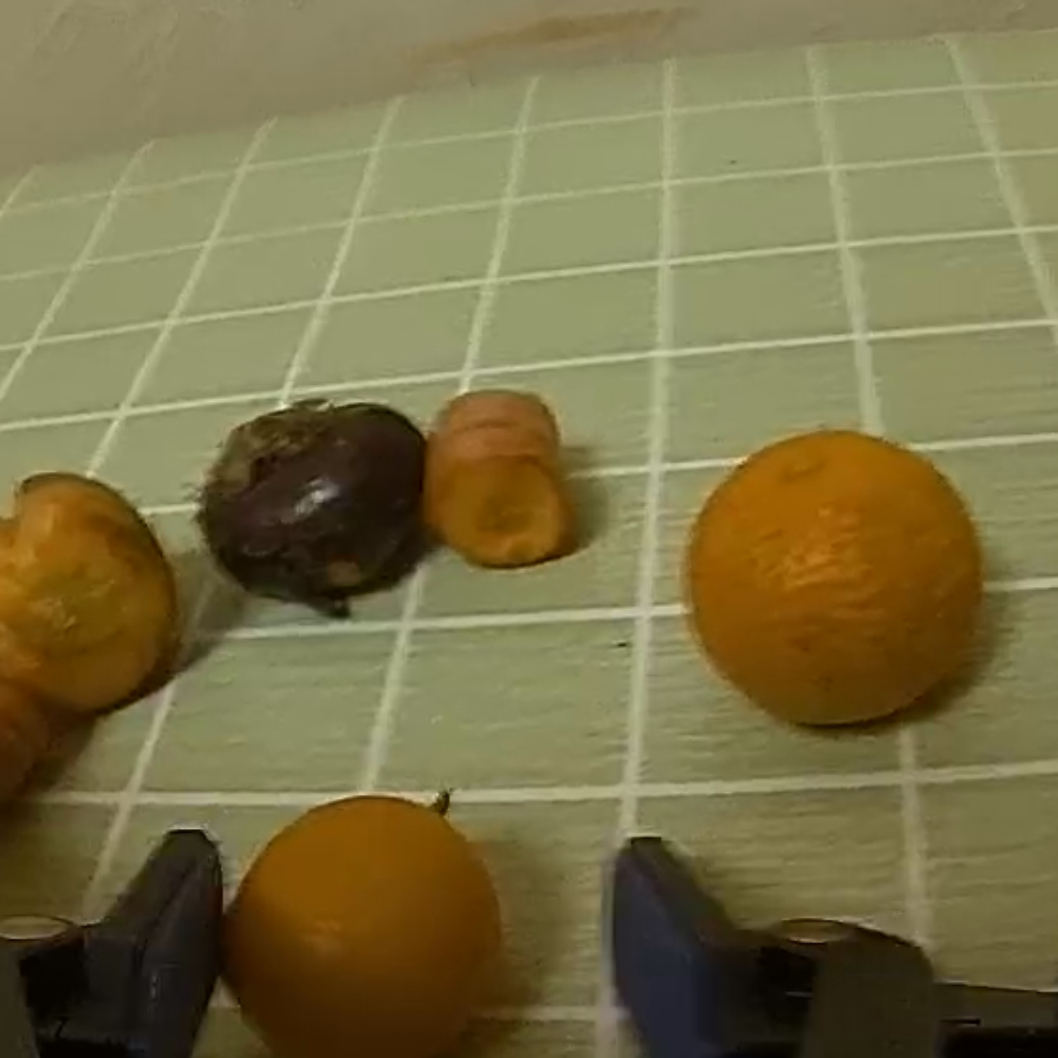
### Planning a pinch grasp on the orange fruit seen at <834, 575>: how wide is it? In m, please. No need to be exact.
0.04 m

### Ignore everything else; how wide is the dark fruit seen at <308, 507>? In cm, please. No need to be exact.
4 cm

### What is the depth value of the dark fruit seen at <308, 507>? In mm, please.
220 mm

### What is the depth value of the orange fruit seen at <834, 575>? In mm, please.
168 mm

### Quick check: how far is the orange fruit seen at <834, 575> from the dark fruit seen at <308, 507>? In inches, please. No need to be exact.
3 in

